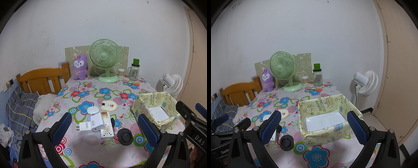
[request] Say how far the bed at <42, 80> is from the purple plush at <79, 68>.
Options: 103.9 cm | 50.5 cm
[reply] 50.5 cm
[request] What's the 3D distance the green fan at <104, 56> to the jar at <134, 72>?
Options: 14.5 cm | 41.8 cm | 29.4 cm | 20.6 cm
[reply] 29.4 cm
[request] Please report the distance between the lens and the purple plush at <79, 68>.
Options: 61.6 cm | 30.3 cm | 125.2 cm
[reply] 61.6 cm
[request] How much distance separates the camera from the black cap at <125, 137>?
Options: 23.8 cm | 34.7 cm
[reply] 23.8 cm
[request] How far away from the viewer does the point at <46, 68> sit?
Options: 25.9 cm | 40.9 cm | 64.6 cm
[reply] 64.6 cm
